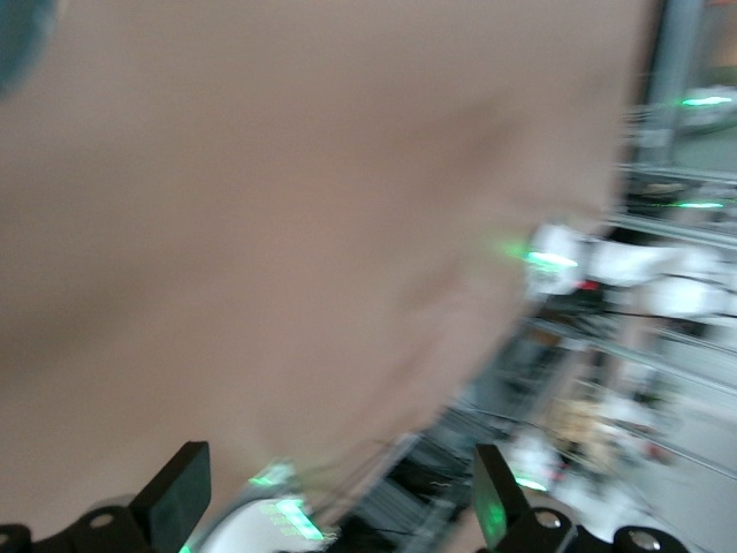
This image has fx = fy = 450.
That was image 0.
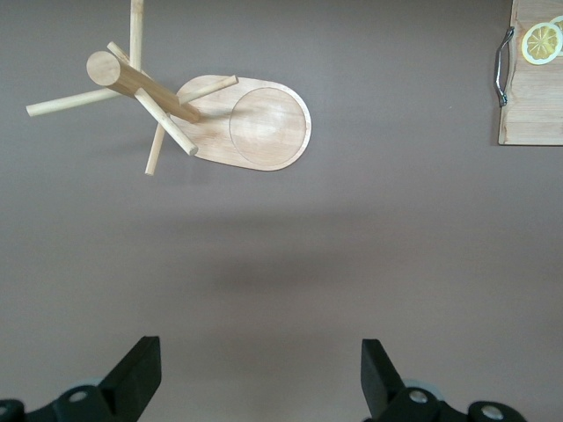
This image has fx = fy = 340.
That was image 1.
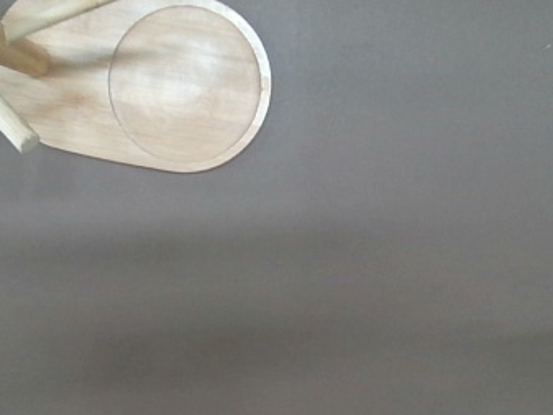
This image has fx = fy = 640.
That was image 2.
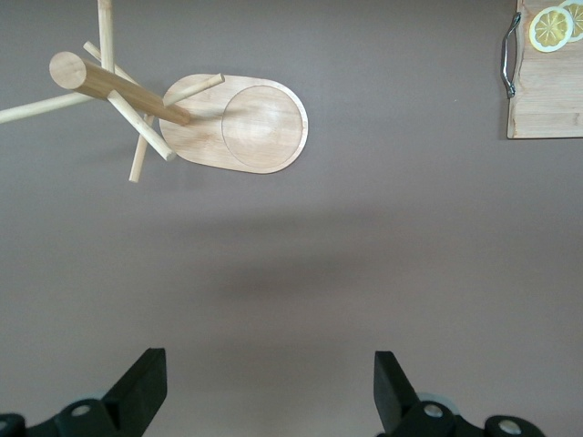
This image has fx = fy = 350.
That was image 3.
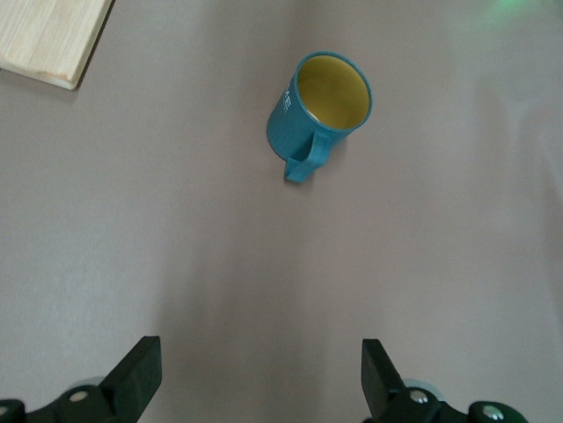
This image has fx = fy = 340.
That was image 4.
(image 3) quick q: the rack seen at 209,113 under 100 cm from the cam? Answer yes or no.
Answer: yes
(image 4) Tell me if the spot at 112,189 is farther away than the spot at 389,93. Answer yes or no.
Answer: no
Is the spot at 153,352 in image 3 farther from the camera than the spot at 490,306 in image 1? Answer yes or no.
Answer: no
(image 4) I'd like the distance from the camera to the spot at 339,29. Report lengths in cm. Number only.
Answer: 45.5
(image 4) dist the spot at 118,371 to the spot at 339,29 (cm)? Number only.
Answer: 47.2
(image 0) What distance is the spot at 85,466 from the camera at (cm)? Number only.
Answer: 45.7
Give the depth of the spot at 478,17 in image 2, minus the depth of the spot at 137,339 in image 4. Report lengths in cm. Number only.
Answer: 24.4
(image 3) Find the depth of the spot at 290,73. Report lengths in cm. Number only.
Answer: 50.8
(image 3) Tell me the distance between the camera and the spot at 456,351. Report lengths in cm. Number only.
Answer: 60.4
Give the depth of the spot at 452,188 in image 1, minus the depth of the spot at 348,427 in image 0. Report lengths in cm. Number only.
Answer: -24.2
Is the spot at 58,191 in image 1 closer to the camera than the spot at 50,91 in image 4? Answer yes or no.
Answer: no
